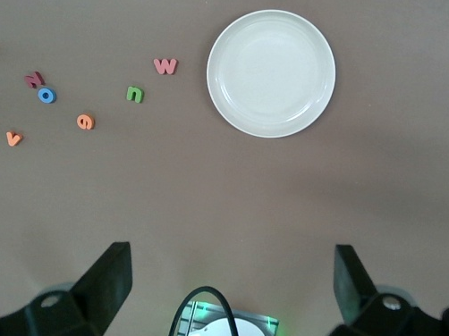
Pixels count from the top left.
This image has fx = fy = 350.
Input: Looking at the image, is the beige plate located at column 271, row 72 situated on the gripper's left or right? Reply in plain English.
Output: From what I can see, right.
Input: Quick check: fingertips to the beige plate located at column 271, row 72, along the approach axis, how far? Reply in plain English.
Output: 40.5 centimeters along the approach axis.
Input: Up or down from the gripper's aim in the wrist cam: how far to the beige plate located at column 271, row 72? Reply in plain English.
Output: The beige plate located at column 271, row 72 is 10.0 centimeters up.
